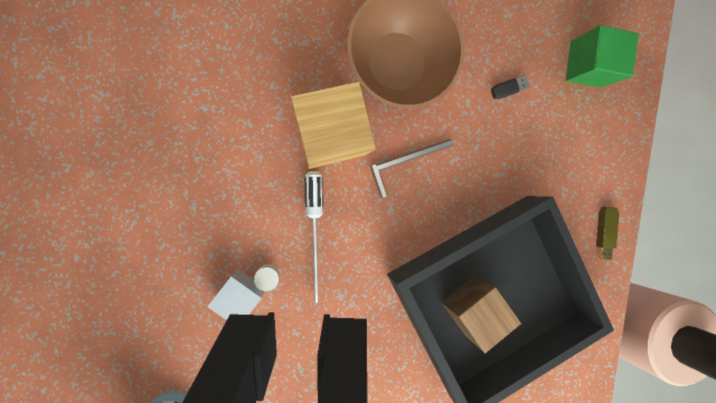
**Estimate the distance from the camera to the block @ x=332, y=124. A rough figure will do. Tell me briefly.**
Somewhere near 29 centimeters.

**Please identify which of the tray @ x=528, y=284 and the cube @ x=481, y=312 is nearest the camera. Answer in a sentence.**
I'd say the cube.

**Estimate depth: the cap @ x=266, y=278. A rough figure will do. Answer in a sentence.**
The cap @ x=266, y=278 sits about 33 centimeters away.

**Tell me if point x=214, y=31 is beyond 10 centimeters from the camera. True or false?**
True

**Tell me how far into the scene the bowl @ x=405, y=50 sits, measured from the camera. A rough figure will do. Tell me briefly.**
Depth: 35 centimeters.

